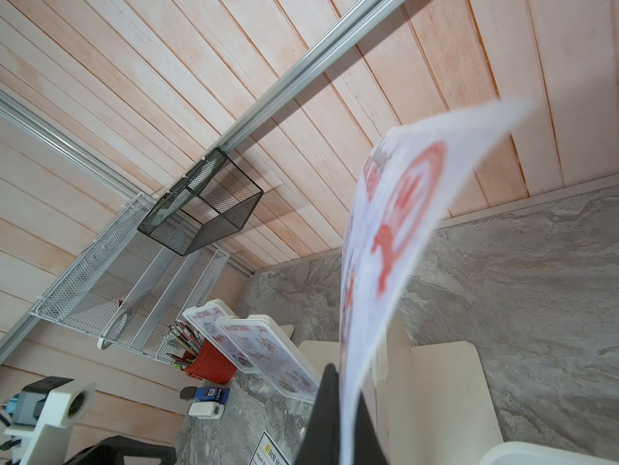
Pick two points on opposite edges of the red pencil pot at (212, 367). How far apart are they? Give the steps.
Physical span: about 10.8 cm
Opposite edges: (197, 357), (230, 379)
Span in the image = sqrt((230 - 197)^2 + (379 - 357)^2) = 40 px
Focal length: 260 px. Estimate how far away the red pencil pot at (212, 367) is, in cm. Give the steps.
Depth = focal length * physical span / span in the image = 260 * 10.8 / 40 = 70.2 cm
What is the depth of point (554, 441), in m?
0.278
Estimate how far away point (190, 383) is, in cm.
83.1
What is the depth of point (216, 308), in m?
0.532
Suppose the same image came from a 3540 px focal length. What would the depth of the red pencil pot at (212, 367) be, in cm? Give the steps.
Depth = focal length * physical span / span in the image = 3540 * 10.8 / 40 = 955.8 cm
